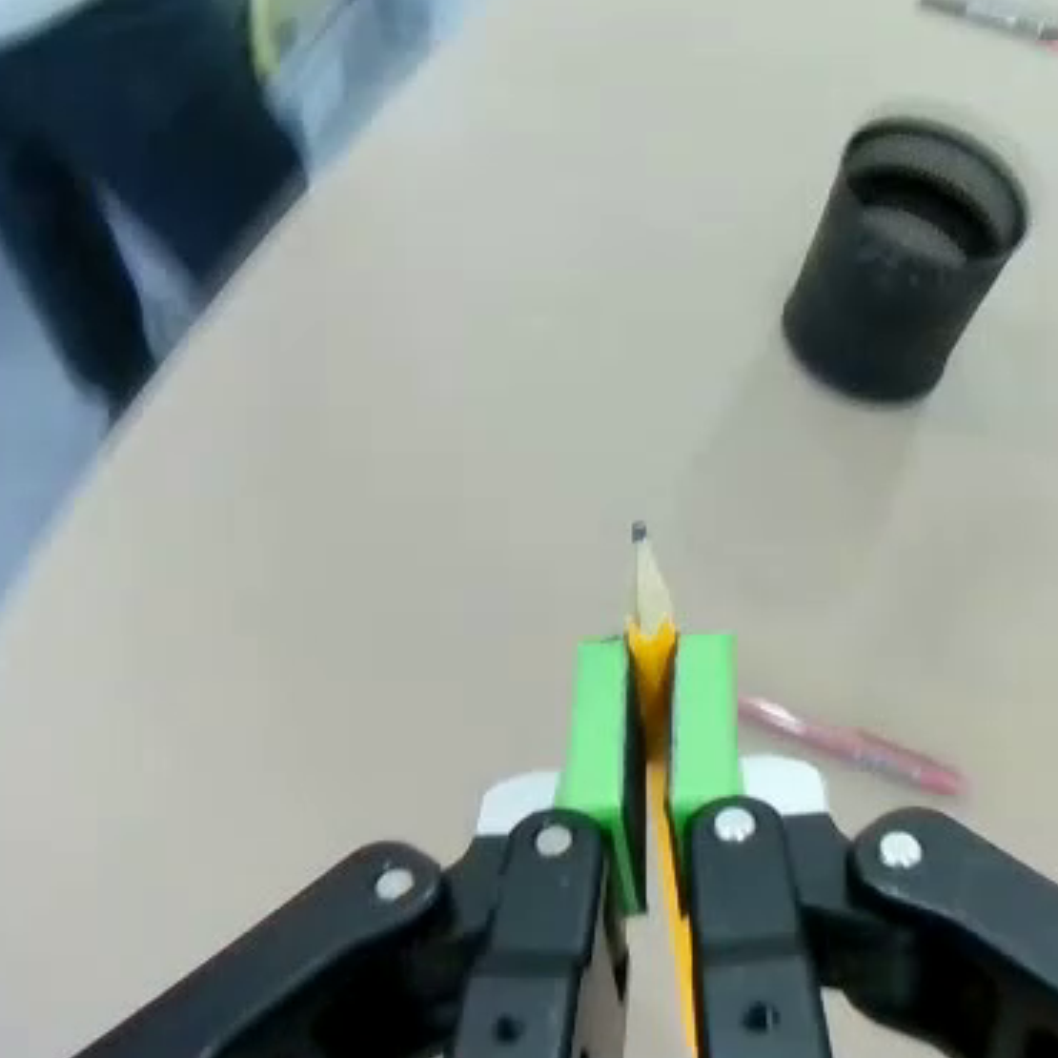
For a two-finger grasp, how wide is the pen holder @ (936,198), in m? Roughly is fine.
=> 0.07
